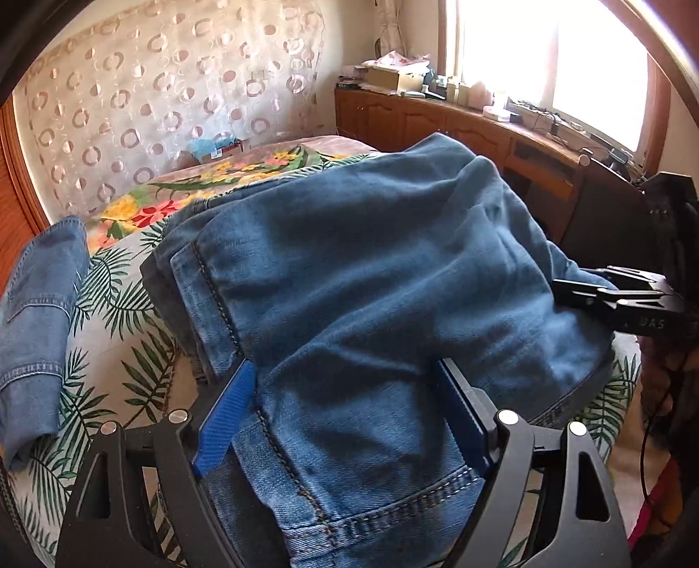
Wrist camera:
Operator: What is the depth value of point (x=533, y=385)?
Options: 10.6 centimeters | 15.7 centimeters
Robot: 10.6 centimeters
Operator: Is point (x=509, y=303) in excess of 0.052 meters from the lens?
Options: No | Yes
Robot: Yes
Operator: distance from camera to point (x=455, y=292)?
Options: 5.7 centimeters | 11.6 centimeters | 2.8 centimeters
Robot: 11.6 centimeters
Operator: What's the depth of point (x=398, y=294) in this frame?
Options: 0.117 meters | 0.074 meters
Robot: 0.117 meters
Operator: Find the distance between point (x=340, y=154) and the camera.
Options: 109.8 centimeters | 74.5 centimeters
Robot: 109.8 centimeters
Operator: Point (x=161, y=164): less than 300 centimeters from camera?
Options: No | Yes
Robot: Yes
